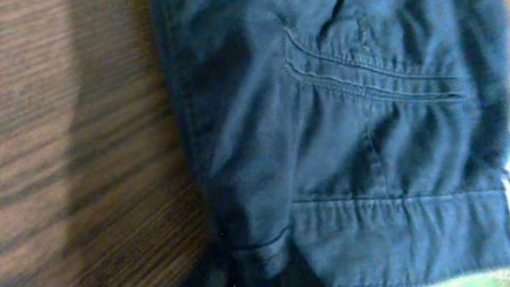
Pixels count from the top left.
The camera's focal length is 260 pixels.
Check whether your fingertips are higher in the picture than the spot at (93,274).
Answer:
Yes.
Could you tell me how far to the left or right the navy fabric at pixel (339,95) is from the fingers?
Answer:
Right 4.6cm.
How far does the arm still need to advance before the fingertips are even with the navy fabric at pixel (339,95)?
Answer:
6.8cm.
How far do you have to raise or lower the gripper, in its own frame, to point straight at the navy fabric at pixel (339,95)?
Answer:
Up 3.4cm.
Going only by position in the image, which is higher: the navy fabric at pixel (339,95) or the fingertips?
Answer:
The navy fabric at pixel (339,95).
